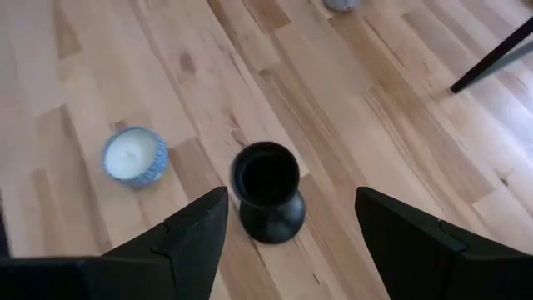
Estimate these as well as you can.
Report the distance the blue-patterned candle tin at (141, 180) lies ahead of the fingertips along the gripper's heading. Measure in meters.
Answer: 0.15 m
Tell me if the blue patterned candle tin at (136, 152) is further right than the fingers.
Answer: No
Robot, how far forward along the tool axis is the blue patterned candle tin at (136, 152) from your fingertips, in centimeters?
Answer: 16 cm
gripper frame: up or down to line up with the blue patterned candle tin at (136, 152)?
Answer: Down
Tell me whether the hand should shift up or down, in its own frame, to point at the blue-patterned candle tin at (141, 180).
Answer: Down
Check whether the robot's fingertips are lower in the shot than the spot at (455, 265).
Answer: No
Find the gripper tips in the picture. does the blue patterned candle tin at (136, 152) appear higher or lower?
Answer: Higher
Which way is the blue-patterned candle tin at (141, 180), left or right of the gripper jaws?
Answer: Left
